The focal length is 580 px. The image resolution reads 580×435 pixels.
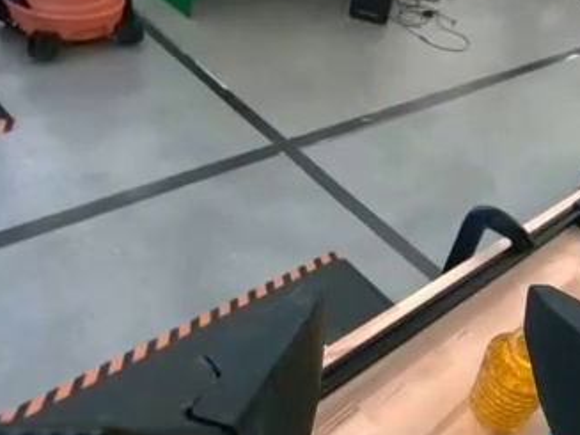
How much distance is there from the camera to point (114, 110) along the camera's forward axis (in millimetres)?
2496

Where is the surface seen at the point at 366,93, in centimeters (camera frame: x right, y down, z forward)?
(39.4, -63.4, 290.6)

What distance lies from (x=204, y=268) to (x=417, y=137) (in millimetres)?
1279

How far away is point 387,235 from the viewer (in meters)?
2.085

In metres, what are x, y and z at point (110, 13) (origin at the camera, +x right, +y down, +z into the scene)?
(-0.820, -0.952, 2.818)

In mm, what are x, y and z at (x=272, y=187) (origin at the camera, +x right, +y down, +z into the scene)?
(-59, -115, 2229)

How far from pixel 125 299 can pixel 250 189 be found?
2.156 feet

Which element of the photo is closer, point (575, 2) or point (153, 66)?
point (153, 66)

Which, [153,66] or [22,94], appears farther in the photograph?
[153,66]

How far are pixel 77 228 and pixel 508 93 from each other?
7.734 ft

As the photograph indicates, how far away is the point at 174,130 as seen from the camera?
2.437 m

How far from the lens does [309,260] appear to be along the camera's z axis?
193.9cm

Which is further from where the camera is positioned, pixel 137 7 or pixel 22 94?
pixel 137 7

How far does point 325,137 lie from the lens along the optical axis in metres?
2.544

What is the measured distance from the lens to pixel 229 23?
10.875 feet

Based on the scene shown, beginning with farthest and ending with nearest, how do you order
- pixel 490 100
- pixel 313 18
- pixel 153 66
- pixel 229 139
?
pixel 313 18
pixel 490 100
pixel 153 66
pixel 229 139

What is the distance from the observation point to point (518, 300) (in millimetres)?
680

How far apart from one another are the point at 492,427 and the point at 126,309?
1345mm

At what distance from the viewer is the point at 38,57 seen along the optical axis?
2.736 metres

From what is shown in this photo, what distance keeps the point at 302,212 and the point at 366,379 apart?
1566 mm

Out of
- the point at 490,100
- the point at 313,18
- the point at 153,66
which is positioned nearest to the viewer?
the point at 153,66

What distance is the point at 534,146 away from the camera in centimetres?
270.5

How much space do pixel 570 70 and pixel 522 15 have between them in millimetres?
894
